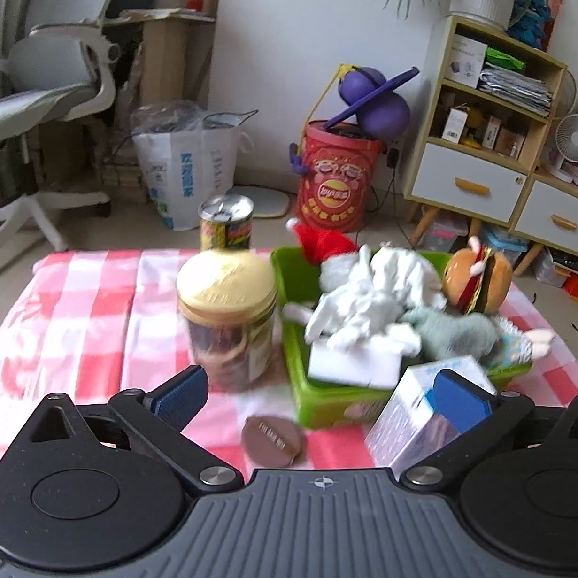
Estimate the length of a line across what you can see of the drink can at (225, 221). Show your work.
Real size ≈ 4.8 cm
Opposite edges: (200, 222), (251, 221)
Size in the image = √((251 − 200)² + (222 − 221)²) = 51 px
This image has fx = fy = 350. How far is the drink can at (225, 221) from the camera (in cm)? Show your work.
Depth = focal length × real size / size in the image = 350 × 4.8 / 51 = 32.9 cm
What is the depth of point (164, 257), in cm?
44.4
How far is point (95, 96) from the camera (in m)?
0.761
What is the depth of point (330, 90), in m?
1.021
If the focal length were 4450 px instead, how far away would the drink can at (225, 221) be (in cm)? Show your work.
Depth = focal length × real size / size in the image = 4450 × 4.8 / 51 = 418.8 cm
